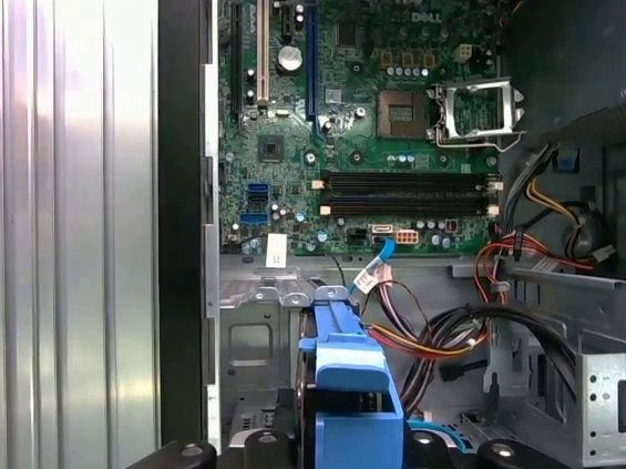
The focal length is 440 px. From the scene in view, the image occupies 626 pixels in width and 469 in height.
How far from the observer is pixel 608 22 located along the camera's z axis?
0.27 m

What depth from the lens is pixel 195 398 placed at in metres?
0.20

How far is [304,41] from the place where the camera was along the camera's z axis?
362 millimetres

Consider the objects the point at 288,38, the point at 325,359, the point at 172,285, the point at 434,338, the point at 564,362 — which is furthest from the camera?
the point at 288,38

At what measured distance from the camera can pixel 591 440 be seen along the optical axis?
232mm

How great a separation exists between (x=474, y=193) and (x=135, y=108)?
29.7cm

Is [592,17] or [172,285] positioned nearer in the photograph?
[172,285]

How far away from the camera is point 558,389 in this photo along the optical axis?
367mm

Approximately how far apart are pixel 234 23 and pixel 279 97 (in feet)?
0.22

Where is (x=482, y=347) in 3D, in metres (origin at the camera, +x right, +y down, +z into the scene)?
(0.151, 0.101, 0.388)

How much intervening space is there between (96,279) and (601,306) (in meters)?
0.37

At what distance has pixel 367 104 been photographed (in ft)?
1.21

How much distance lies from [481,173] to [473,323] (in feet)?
0.41

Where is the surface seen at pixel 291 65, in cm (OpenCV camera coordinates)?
(-1.7, -13.7, 35.6)

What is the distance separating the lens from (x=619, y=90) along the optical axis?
0.847 ft

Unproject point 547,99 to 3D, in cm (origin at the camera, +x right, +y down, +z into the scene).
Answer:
(17.4, -10.0, 32.3)

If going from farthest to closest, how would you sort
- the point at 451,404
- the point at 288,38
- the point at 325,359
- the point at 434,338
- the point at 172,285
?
1. the point at 451,404
2. the point at 288,38
3. the point at 434,338
4. the point at 172,285
5. the point at 325,359

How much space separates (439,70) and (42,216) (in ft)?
1.17

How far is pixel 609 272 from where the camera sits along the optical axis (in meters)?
0.39

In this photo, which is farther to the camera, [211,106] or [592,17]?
[592,17]

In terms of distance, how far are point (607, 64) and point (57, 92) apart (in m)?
0.41

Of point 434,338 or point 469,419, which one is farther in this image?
point 469,419

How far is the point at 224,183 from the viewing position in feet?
1.16
